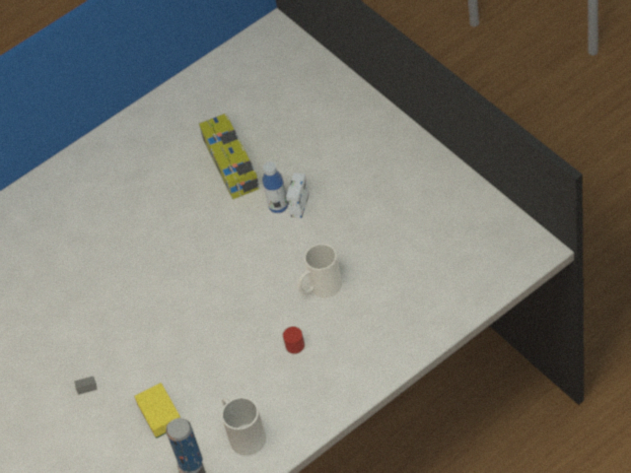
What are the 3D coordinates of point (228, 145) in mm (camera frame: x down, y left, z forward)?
(-220, 210, 4179)

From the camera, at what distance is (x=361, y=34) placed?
419.5cm

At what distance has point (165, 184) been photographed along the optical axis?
4.219m

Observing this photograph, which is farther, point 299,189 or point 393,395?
point 299,189

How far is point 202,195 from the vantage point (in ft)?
13.725

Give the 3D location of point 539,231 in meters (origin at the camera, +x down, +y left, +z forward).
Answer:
(-0.012, -0.516, 3.992)

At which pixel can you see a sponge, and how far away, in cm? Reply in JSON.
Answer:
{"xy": [157, 408], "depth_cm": 378.5}

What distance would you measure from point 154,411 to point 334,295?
0.497m

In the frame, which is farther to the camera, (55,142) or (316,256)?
(55,142)

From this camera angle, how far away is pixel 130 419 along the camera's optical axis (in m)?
3.822

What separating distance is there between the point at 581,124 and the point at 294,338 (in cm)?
152.8

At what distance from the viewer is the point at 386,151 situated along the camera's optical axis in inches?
165.13

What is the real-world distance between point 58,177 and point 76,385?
2.099 ft

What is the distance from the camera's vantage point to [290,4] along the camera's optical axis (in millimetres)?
4446

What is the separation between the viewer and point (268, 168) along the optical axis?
4.018 metres

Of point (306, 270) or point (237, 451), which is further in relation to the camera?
point (306, 270)

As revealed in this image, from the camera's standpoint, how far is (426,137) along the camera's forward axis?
4.205m

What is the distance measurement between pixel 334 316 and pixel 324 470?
658 millimetres

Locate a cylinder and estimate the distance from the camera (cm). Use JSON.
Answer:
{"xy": [293, 340], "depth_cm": 383.9}
